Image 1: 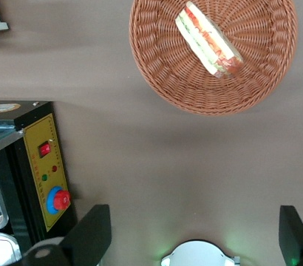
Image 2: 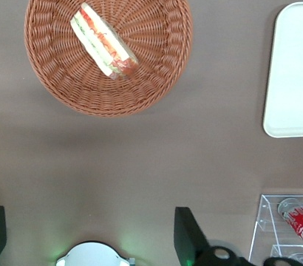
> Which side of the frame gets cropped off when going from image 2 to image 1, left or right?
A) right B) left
A) right
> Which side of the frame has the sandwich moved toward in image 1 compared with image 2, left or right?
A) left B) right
B) right
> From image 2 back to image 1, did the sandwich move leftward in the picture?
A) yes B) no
B) no
